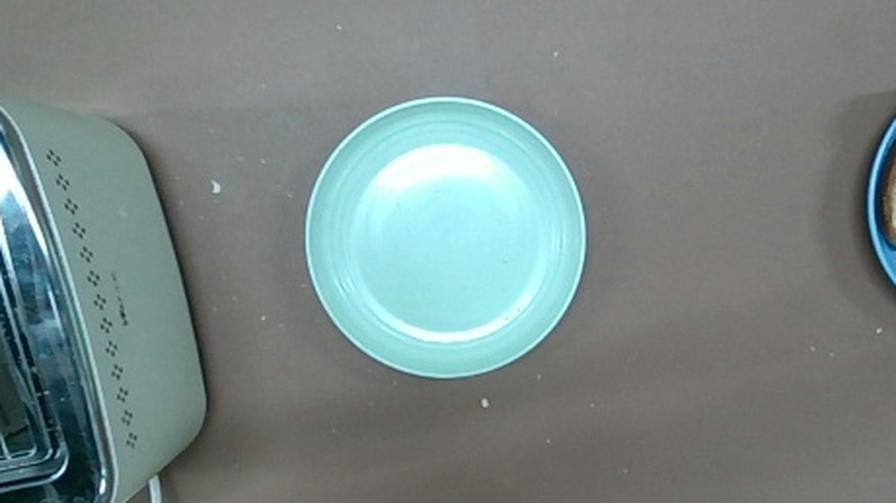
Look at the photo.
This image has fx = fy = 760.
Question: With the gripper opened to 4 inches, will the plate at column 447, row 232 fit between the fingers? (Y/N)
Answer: N

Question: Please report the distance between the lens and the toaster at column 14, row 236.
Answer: approximately 36.9 centimetres

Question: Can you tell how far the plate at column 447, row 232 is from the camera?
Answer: approximately 55.4 centimetres

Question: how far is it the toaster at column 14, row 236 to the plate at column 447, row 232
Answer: approximately 27.6 centimetres

